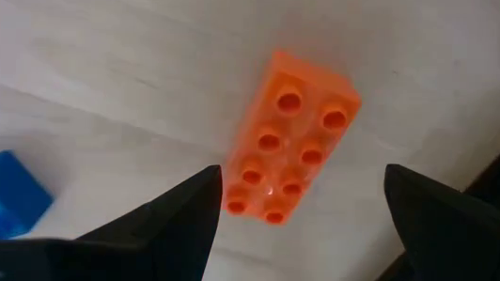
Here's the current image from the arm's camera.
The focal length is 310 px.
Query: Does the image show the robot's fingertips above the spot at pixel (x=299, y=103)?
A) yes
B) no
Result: B) no
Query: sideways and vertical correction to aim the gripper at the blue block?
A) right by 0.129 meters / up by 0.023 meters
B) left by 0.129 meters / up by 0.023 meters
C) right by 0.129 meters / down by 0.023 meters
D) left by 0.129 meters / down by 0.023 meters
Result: D) left by 0.129 meters / down by 0.023 meters
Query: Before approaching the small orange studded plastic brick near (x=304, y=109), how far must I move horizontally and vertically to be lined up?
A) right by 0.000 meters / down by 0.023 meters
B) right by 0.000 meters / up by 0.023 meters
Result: B) right by 0.000 meters / up by 0.023 meters
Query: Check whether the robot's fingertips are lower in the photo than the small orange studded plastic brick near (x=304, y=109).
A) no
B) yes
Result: B) yes
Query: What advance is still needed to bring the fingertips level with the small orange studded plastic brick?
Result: 0.006 meters.
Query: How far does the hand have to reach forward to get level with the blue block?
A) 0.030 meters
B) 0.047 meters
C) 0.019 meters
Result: C) 0.019 meters
